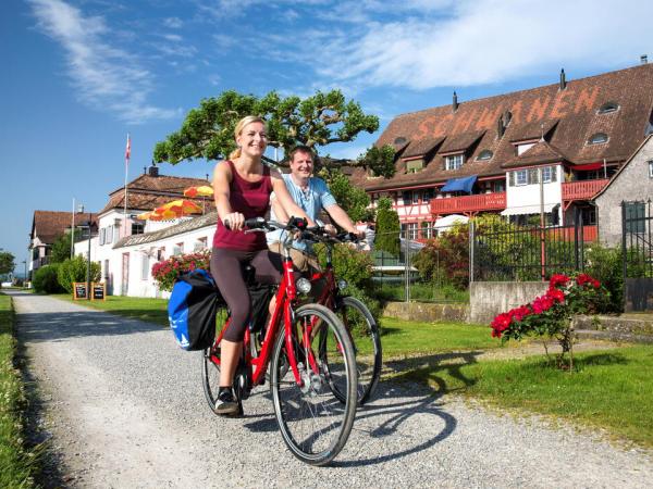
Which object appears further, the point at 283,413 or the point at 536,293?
the point at 536,293

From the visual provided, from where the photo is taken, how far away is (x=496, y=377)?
5.34 meters

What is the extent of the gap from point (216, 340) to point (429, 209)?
4046 centimetres

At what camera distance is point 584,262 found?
10125 mm

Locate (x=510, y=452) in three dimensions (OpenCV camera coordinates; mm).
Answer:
(1027, 1160, 3375)

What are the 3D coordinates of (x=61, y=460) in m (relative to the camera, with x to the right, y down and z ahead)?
(-1.41, 1.15, 3.23)

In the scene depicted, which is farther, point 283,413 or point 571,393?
point 571,393

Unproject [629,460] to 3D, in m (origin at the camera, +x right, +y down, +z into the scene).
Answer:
(1.60, 1.14, 3.20)

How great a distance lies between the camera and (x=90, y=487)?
286 cm

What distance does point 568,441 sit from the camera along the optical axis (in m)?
3.56

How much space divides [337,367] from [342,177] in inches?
961

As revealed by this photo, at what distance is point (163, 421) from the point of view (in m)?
4.11

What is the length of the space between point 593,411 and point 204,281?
2.82 m

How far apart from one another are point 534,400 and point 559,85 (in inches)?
1701

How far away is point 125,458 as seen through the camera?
3318 millimetres

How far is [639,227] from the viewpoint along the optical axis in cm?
957

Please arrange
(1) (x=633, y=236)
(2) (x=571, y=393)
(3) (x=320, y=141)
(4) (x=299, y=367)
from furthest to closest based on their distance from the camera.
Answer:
(3) (x=320, y=141) > (1) (x=633, y=236) > (2) (x=571, y=393) > (4) (x=299, y=367)

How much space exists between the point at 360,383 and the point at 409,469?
5.59 feet

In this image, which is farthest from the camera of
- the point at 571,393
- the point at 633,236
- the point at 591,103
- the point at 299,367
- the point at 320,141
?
the point at 591,103

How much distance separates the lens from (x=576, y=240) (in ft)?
32.6

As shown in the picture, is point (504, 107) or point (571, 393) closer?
point (571, 393)

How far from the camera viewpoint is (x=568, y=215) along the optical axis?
37.0 m

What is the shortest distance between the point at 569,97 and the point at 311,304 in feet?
142
